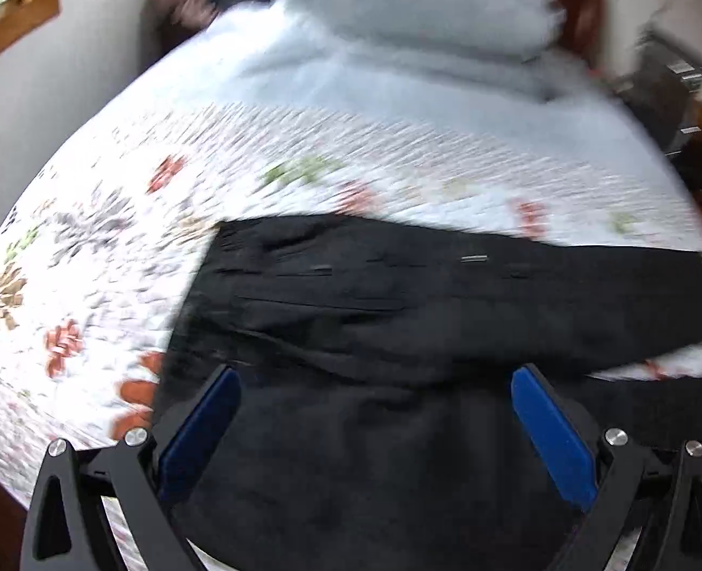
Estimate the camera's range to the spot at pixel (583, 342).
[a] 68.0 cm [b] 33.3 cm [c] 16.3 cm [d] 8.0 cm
b
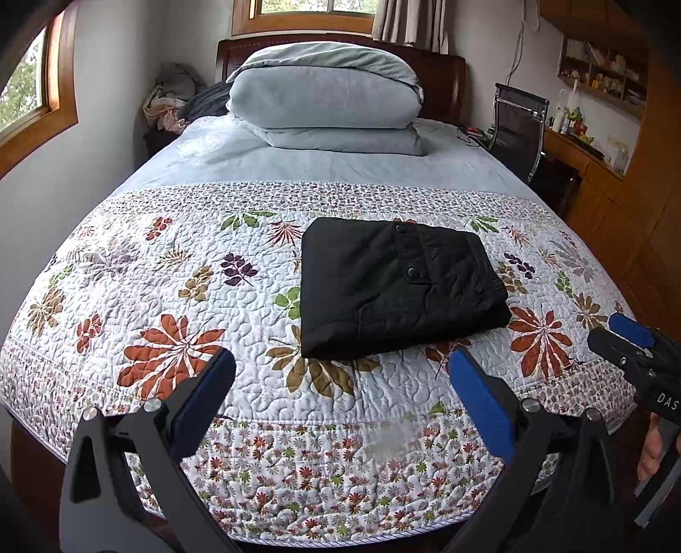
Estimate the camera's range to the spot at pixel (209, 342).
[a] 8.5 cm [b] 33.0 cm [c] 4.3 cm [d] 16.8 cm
b
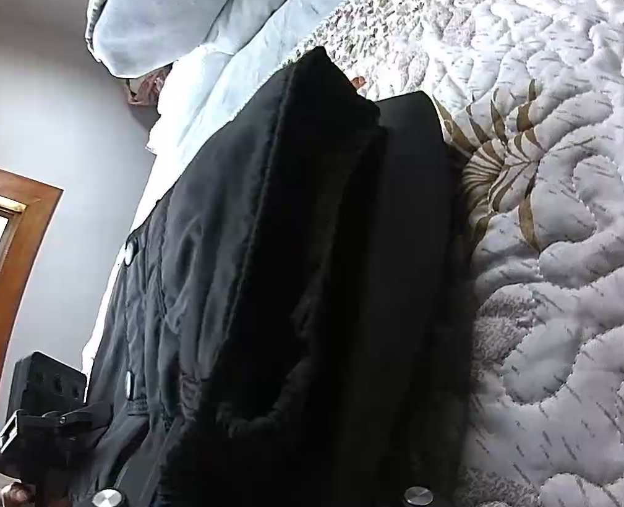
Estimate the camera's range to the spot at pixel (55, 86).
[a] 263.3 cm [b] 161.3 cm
b
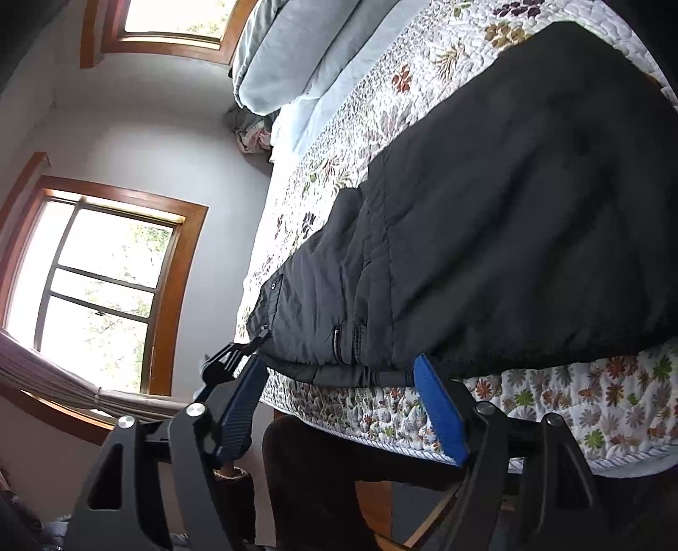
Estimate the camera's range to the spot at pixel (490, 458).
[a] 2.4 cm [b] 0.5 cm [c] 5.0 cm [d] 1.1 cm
c
